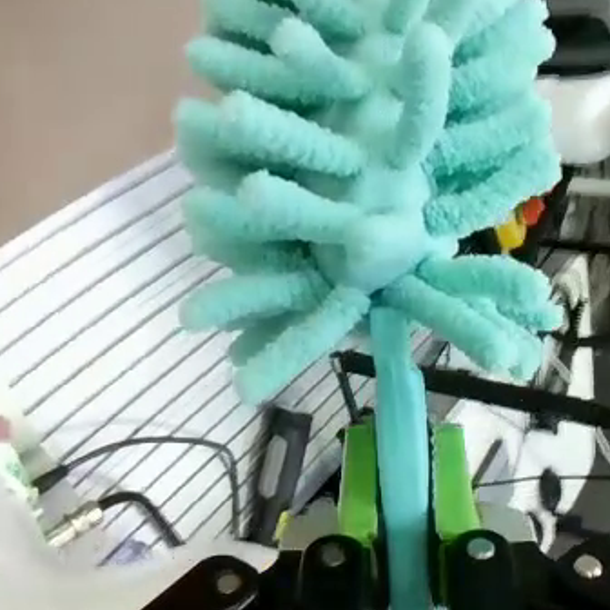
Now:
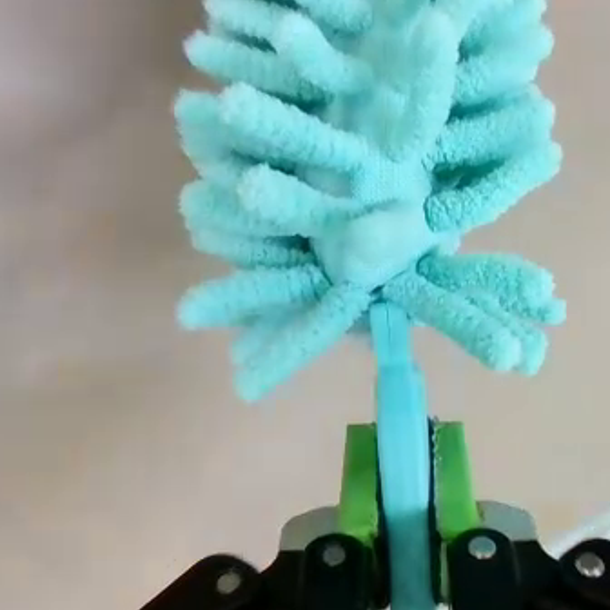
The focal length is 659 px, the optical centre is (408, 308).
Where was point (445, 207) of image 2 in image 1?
moved
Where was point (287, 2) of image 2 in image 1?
moved
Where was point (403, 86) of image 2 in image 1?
moved
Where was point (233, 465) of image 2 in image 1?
out of view
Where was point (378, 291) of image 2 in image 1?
moved
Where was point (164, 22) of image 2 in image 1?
out of view
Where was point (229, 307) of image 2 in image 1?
moved
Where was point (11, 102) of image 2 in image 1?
out of view
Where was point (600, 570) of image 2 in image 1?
on the gripper
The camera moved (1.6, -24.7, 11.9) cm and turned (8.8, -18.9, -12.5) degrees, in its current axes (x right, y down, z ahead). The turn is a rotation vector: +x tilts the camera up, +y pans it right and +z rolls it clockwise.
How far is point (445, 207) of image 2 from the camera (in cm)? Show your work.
In image 1: it moved, so can't triangulate
Depth ≈ 14.1 cm
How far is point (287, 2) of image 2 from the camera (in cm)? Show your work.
In image 1: it moved, so can't triangulate
Depth ≈ 13.0 cm
